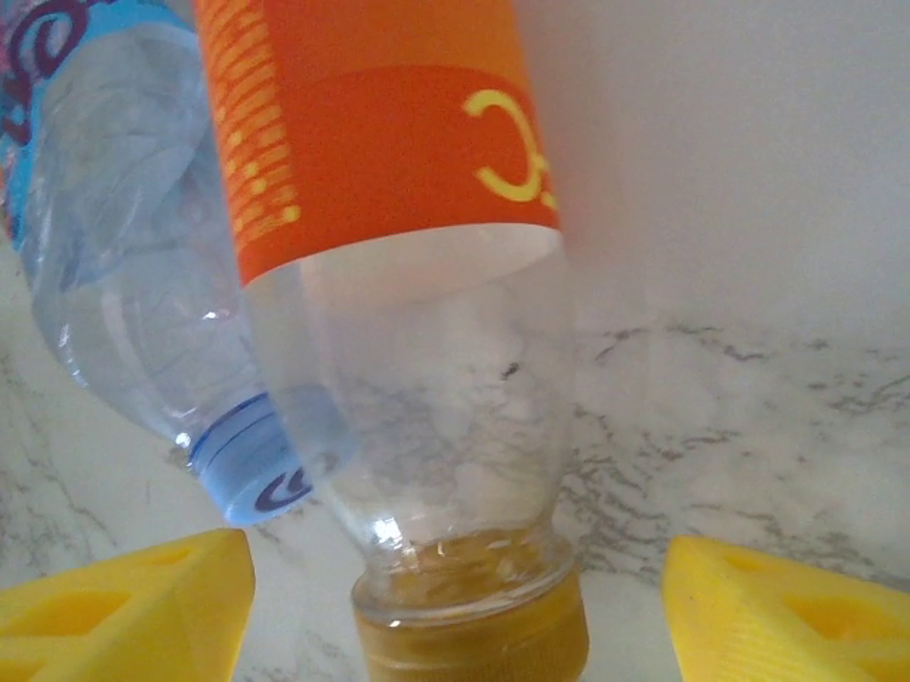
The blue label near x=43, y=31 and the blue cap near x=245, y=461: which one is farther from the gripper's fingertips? the blue label
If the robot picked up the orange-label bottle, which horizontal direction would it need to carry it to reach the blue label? left
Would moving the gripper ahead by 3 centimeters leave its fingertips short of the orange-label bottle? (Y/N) N
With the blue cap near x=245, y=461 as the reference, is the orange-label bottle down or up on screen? up
